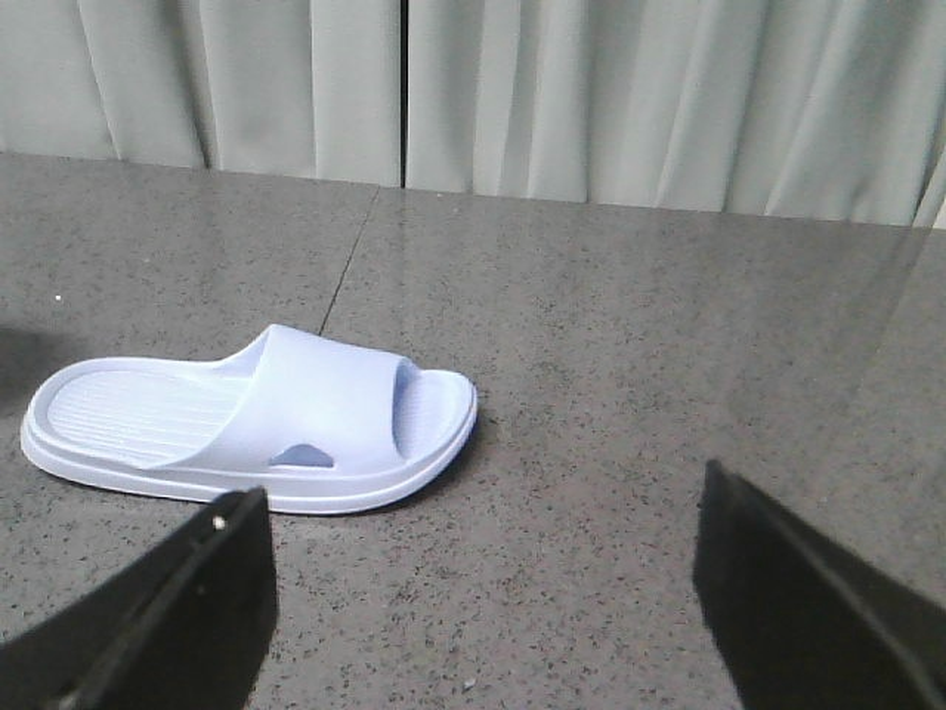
Which way is the ribbed footbed located at <136, 417> from the gripper, left or right?
1. left
2. right
1.
Along the approach axis only, how far from the fingertips to the ribbed footbed located at <136, 417>?
1. 14.0 cm
2. 25.3 cm
2.
